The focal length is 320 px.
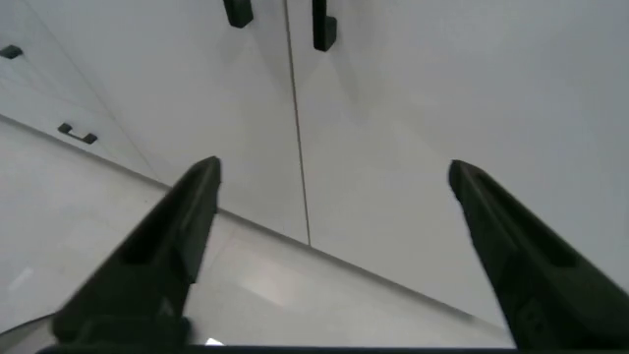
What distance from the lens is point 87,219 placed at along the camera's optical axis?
85.7 centimetres

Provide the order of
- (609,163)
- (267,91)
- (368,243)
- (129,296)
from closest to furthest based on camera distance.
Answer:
1. (129,296)
2. (609,163)
3. (267,91)
4. (368,243)

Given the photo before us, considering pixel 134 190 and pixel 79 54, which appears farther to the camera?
pixel 134 190

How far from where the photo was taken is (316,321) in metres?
0.676

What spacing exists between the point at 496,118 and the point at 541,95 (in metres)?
0.036

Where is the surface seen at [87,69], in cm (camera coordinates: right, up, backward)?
(-36.8, 17.3, -52.1)

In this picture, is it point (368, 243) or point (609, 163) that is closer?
point (609, 163)

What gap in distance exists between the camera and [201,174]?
0.109m

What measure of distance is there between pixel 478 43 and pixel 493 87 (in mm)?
39

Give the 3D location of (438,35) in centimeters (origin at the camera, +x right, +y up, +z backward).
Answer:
(9.2, 10.2, -23.4)

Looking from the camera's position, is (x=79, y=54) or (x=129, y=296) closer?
(x=129, y=296)

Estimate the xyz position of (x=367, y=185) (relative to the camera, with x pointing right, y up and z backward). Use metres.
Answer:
(0.070, -0.013, -0.417)

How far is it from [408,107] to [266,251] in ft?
1.899

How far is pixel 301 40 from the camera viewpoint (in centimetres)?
29.1

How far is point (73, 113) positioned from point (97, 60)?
1.051 ft

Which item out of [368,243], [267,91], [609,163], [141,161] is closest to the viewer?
[609,163]

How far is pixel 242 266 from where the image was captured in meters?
0.763

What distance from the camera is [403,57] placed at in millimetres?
259

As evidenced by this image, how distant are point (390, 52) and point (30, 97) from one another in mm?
904

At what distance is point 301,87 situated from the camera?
1.102 ft

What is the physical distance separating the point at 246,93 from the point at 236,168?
0.637 ft

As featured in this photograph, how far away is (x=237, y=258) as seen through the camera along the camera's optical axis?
777mm

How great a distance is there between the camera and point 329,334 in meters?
0.660
